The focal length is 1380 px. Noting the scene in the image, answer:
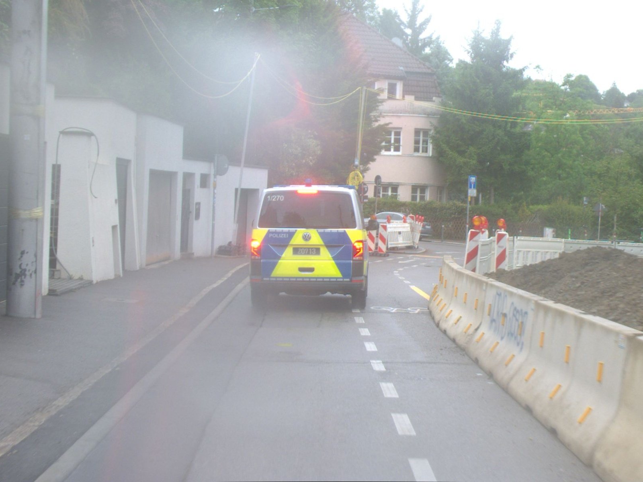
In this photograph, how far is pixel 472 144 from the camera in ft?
245

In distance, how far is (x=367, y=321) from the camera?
62.3 feet

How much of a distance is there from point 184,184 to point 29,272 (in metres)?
18.6

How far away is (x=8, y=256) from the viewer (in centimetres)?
1851

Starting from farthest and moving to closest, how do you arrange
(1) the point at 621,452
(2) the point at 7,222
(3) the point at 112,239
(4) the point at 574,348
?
(3) the point at 112,239
(2) the point at 7,222
(4) the point at 574,348
(1) the point at 621,452

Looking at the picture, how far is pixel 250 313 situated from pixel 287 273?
35.8 inches

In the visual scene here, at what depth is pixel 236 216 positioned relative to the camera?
135ft

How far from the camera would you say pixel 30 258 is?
17.0 meters

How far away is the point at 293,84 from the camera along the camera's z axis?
50.3 m

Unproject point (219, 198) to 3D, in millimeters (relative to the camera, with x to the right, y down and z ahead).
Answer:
(-2882, -1194, 38883)

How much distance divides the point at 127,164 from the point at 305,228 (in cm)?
771

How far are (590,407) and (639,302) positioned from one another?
2368 mm

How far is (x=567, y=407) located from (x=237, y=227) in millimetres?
31891

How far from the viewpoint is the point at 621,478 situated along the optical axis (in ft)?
25.2

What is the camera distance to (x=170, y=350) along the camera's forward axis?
1452cm

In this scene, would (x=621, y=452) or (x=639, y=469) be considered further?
(x=621, y=452)

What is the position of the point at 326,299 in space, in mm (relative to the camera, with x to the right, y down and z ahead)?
(70, 871, 20762)

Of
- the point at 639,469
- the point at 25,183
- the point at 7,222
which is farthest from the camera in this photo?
the point at 7,222

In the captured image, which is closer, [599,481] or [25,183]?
[599,481]

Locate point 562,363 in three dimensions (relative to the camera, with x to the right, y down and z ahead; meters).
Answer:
(1.89, 0.95, 10.78)

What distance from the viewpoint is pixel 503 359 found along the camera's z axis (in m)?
13.3

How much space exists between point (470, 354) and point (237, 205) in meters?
26.8

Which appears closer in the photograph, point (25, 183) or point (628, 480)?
point (628, 480)
